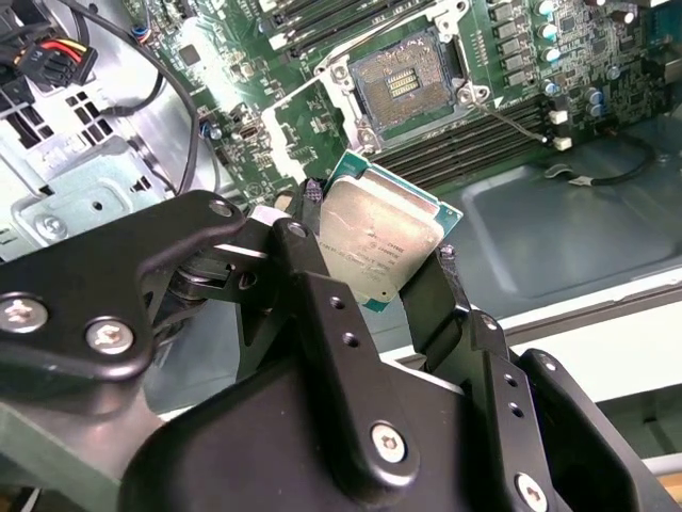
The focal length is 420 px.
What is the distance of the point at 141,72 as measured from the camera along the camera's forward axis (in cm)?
29.3

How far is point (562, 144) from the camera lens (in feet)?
0.934

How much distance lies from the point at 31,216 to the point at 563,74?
1.140 ft

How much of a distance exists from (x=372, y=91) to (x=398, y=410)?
0.824 ft

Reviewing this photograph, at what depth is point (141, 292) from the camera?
0.239 ft

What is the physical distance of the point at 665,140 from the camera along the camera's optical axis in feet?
0.837

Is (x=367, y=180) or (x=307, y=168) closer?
(x=367, y=180)

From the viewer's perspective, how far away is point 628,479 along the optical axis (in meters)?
0.085

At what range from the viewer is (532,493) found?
6.8 centimetres

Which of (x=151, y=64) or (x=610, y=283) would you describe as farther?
(x=151, y=64)

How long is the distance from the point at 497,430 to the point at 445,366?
0.038 m

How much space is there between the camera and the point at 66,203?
0.246 meters

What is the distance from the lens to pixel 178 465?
0.054 metres

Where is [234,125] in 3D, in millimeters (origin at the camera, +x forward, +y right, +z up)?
(300, -74, 91)

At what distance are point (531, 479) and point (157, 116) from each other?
32.5 centimetres

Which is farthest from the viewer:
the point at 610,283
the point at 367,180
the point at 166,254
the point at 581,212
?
the point at 581,212

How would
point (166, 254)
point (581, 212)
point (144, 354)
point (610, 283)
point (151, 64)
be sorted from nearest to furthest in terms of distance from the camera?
point (144, 354)
point (166, 254)
point (610, 283)
point (581, 212)
point (151, 64)

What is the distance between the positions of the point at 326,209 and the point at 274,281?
43 mm

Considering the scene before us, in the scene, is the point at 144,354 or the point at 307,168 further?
the point at 307,168

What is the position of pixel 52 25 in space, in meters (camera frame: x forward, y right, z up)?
(0.237, -0.163, 0.129)

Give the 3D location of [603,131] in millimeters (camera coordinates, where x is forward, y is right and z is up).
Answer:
(295, 187, 85)

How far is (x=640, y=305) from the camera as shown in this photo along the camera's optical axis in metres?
0.193

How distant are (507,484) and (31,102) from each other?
1.001ft
